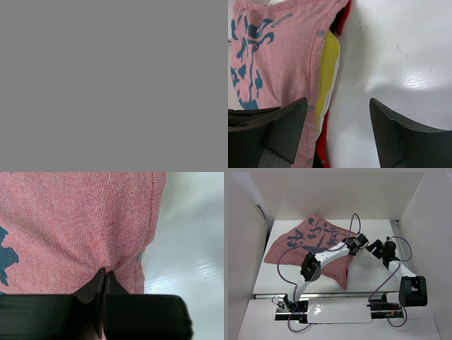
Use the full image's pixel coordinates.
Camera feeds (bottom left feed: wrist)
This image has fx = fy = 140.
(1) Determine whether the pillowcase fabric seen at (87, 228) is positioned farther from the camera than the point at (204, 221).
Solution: No.
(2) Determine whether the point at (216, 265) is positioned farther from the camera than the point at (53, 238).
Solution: Yes.
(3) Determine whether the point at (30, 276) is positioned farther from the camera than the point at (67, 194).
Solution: Yes.
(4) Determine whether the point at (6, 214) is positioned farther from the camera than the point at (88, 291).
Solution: Yes.
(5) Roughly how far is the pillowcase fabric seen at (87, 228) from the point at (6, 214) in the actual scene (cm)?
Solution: 12.0 centimetres.
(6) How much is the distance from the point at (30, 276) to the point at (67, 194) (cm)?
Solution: 12.4 centimetres.
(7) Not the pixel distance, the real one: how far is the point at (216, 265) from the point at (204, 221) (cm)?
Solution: 6.9 centimetres.
